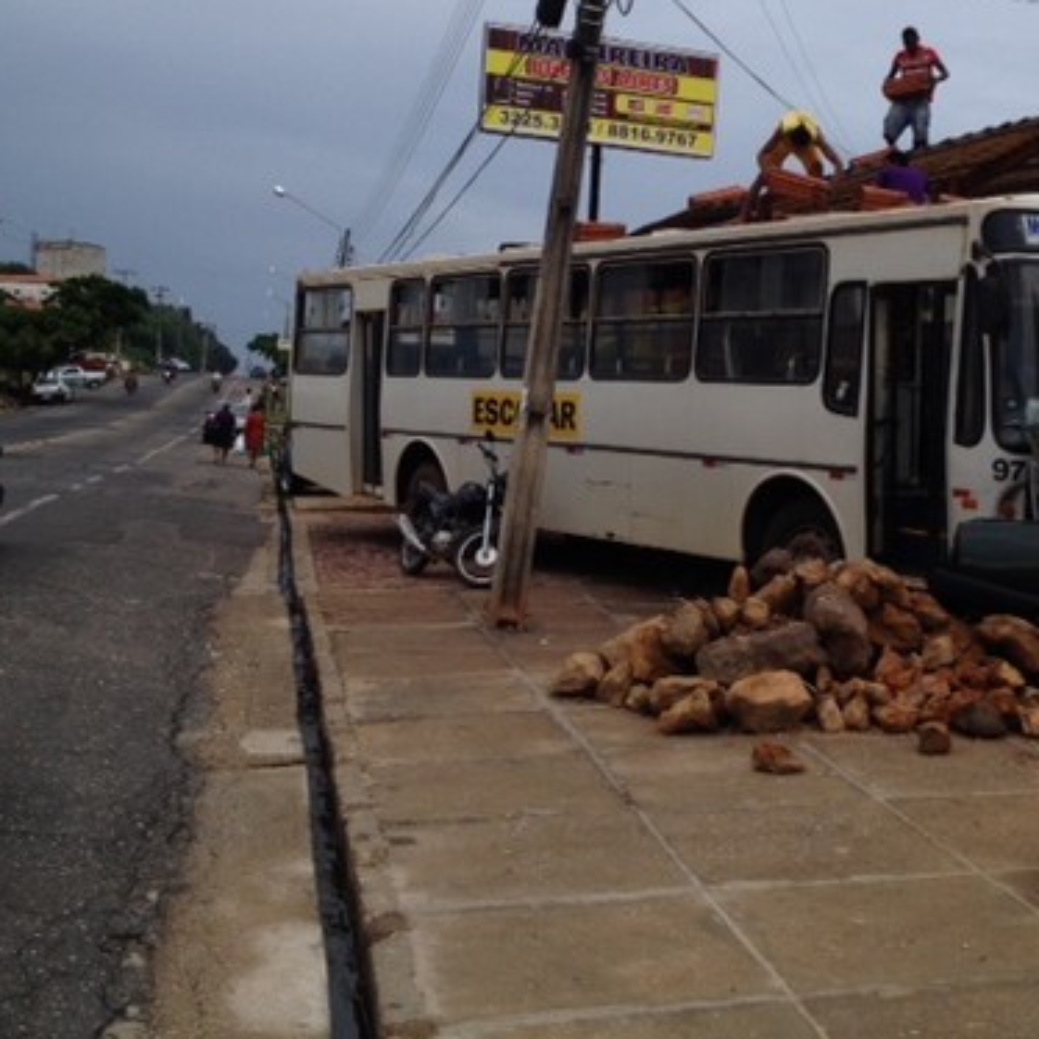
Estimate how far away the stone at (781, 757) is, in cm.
734.4
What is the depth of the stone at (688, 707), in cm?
812.5
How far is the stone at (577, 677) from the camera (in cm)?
907.0
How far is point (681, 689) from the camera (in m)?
8.41
